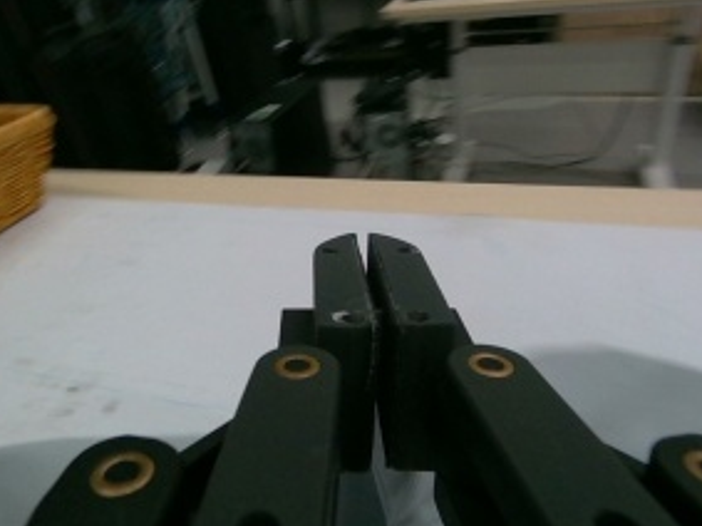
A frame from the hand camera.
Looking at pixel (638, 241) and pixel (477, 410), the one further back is pixel (638, 241).
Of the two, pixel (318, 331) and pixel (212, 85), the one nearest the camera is pixel (318, 331).
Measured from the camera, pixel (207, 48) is 2.346 m away.
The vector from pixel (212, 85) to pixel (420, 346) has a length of 2.586 m.
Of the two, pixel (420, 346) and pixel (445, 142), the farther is pixel (445, 142).
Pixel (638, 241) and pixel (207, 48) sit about 2.353 m from each other.
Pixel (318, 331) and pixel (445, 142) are 2.075 m apart.
